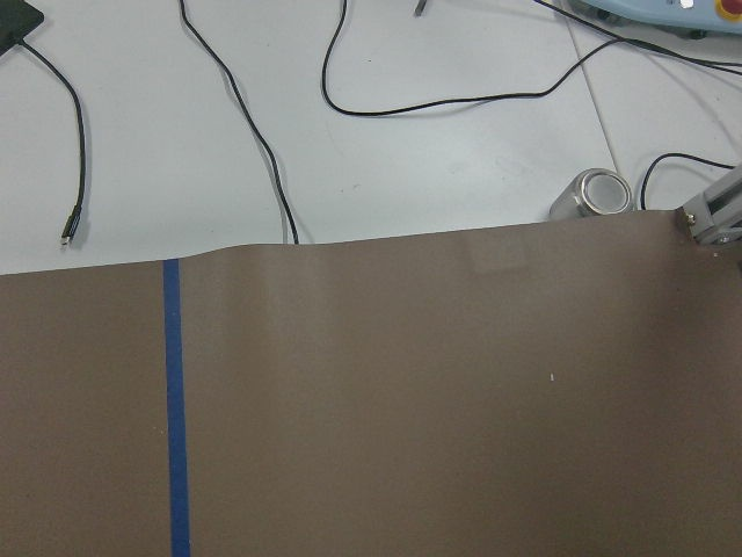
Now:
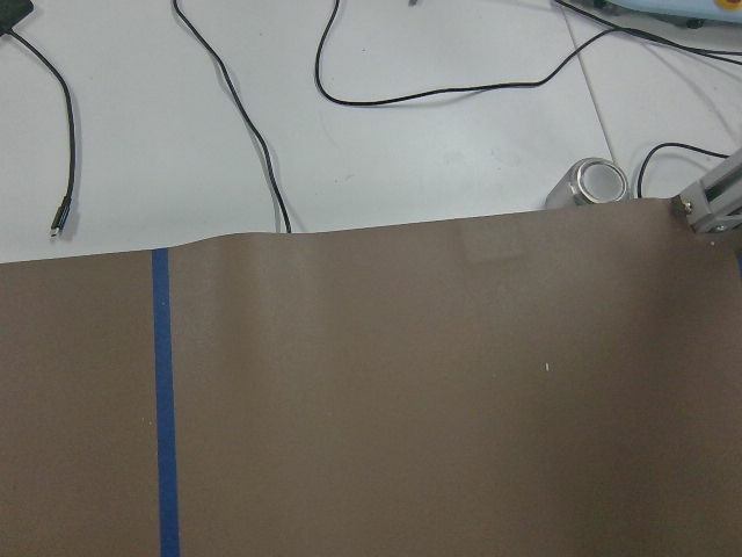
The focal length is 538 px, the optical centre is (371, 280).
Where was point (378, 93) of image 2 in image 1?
[384, 103]
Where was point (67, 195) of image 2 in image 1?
[78, 204]
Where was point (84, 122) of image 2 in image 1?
[93, 132]
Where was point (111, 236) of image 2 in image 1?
[121, 244]
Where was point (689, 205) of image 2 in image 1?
[692, 217]
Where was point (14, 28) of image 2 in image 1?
[25, 39]
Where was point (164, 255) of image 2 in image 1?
[174, 266]
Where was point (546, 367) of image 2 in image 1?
[551, 377]
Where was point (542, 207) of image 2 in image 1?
[546, 217]
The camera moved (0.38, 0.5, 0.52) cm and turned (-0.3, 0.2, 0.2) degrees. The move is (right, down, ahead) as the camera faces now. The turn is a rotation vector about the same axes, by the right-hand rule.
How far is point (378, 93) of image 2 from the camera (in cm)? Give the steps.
Match in image 1: (384, 103)
Lens distortion: small
With the camera's turn undone = (384, 103) rotated by (0.3, -0.2, -0.2) degrees = (382, 100)
Parallax in y = 100 - 93 = 7 px, too small to triangulate
Depth by eye ≈ 53.4 cm
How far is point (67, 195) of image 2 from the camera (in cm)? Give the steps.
Match in image 1: (78, 204)
Lens distortion: small
With the camera's turn undone = (78, 204) rotated by (0.3, -0.2, -0.2) degrees = (75, 202)
Parallax in x = 75 - 67 = 8 px, too small to triangulate
Depth by eye ≈ 46.2 cm
